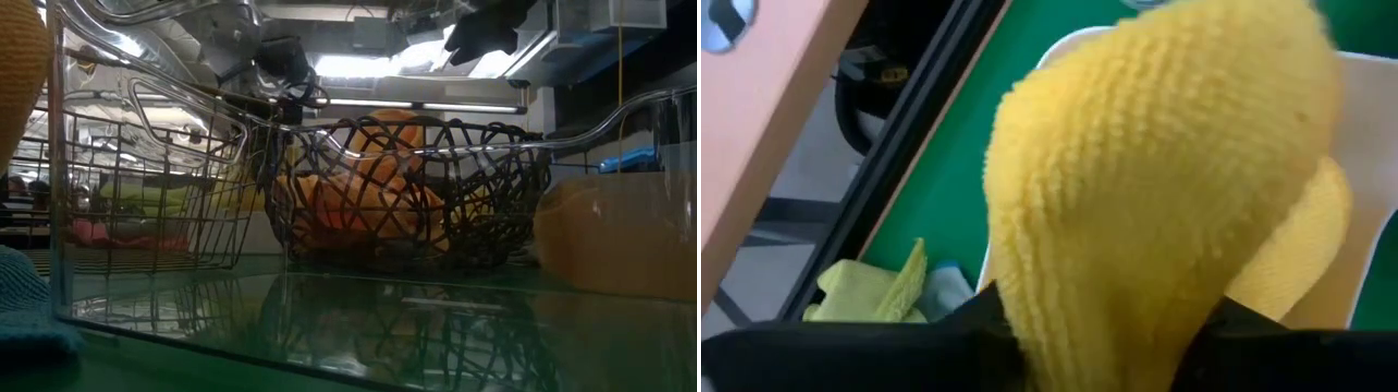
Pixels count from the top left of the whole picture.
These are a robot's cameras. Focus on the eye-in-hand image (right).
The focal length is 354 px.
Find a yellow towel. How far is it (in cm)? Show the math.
Position in the image: (1158, 185)
Edge pixels: (986, 196), (1301, 196)
Apparent span = 1301 − 986 = 315 px
Real span ≈ 6.7 cm
Distance = focal length × real span ÷ apparent span = 354 × 6.7 ÷ 315 = 7.5 cm
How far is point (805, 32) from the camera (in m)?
0.267
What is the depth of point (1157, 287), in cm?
7.4
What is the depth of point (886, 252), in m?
0.252
